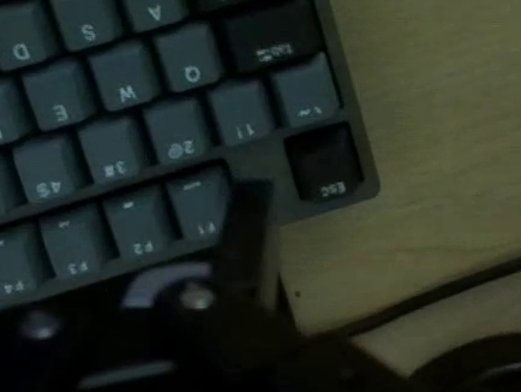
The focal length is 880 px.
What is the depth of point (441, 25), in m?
0.29
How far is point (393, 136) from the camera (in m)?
0.30
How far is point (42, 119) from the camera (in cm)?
25.0
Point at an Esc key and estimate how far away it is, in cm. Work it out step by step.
Pixel: (323, 160)
Edge pixels: (316, 131), (334, 201)
Size in pixels = sqrt((334 - 316)**2 + (201 - 131)**2) = 72 px
Actual size ~ 2.2 cm
Distance from the camera = focal length * actual size / size in pixels = 880 * 2.2 / 72 = 26.9 cm
